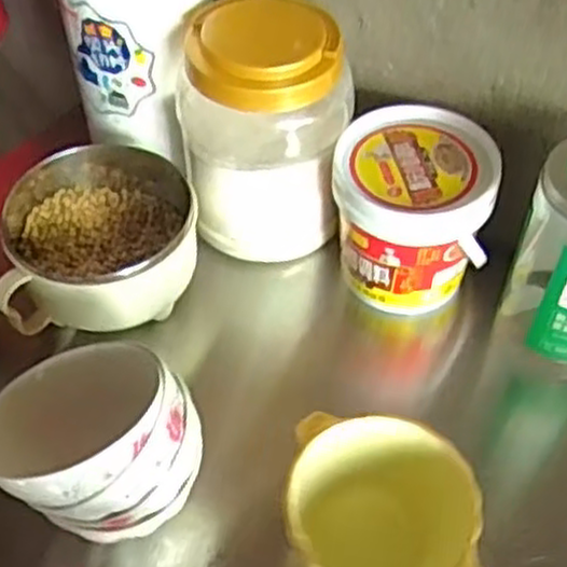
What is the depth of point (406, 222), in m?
0.630
